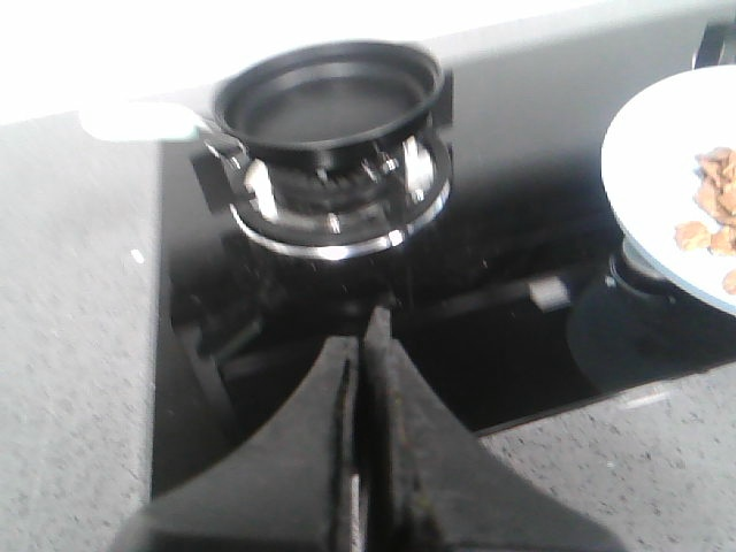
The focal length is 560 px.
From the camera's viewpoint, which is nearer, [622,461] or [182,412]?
[622,461]

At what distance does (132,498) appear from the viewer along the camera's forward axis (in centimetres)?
28.6

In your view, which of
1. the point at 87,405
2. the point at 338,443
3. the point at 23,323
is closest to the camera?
the point at 338,443

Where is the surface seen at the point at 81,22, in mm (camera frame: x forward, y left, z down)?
(592, 300, -237)

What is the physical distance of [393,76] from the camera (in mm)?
451

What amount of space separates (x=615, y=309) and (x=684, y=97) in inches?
5.46

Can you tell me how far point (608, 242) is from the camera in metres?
0.382

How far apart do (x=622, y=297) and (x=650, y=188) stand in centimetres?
6.8

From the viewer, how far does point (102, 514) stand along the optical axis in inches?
11.06

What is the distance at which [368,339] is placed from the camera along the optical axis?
0.397ft

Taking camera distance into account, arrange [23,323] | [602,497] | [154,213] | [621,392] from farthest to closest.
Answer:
[154,213]
[23,323]
[621,392]
[602,497]

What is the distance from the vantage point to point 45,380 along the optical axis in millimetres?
350

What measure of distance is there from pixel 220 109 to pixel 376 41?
145 mm

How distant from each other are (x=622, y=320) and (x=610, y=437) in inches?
3.00

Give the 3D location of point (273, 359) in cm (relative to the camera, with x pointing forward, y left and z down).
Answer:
(33.7, 5.7, 6.5)

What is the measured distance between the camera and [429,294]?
1.187 ft

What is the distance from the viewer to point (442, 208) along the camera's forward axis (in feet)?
1.408

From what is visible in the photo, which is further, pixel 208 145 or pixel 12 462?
pixel 208 145

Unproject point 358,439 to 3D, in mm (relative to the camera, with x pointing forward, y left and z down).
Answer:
(96, 2, 32)

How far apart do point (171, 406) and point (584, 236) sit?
0.285 metres

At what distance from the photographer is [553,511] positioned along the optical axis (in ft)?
0.200

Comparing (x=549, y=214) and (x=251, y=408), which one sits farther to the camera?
(x=549, y=214)

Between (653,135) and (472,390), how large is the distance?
0.189 metres
